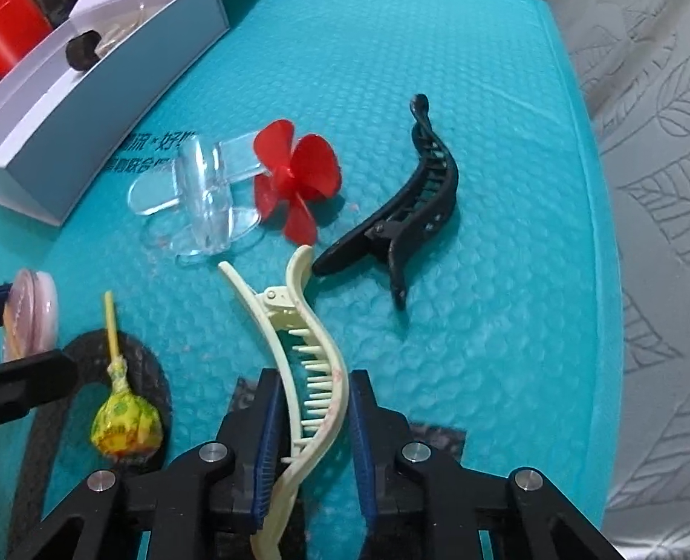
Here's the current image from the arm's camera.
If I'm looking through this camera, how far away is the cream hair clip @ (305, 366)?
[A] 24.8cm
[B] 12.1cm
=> B
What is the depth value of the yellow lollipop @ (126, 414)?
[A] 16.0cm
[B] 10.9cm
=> B
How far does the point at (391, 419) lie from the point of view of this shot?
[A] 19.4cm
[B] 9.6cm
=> B
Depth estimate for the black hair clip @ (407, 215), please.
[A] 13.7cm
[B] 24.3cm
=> A
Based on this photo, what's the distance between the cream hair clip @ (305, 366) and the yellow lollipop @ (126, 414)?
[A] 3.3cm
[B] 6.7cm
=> B
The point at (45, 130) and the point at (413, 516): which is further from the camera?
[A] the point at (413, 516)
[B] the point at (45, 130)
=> B
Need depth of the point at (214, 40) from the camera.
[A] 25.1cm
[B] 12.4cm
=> A
